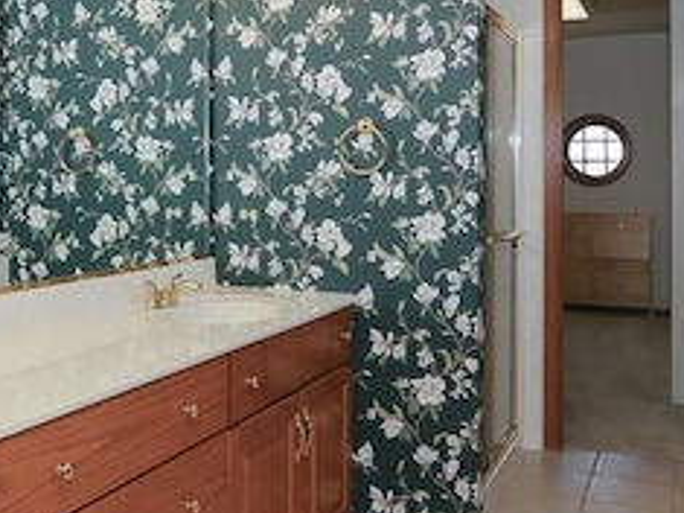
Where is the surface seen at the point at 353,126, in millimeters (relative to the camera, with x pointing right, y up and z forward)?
(27, 423, 2793)

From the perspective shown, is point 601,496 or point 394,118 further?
point 601,496

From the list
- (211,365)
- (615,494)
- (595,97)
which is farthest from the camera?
(595,97)

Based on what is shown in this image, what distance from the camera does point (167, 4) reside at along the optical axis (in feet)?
8.98

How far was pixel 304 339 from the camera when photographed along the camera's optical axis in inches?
98.0

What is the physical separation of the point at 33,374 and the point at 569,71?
22.8 feet

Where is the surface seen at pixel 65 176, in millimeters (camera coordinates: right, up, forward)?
(-771, 224, 2328)

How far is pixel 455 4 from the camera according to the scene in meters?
2.66

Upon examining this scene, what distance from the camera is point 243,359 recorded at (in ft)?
7.08

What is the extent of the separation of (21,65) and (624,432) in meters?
3.25

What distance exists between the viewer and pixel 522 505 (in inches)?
131

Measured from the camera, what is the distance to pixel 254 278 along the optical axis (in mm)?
2972

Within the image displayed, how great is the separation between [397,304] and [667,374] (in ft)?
10.5

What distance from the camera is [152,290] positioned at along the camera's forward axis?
2584 millimetres

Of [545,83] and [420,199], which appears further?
[545,83]

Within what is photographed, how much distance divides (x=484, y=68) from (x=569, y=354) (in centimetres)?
363

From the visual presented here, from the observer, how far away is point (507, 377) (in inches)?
152

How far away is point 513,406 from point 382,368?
1285mm

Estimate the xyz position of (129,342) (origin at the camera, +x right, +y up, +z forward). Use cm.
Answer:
(-52, -20, 208)

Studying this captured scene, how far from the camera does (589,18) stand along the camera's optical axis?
6750mm

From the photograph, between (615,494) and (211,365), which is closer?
(211,365)

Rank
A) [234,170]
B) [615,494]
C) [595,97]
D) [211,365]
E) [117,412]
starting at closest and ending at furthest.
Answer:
[117,412] < [211,365] < [234,170] < [615,494] < [595,97]

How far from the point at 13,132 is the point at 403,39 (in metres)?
1.24
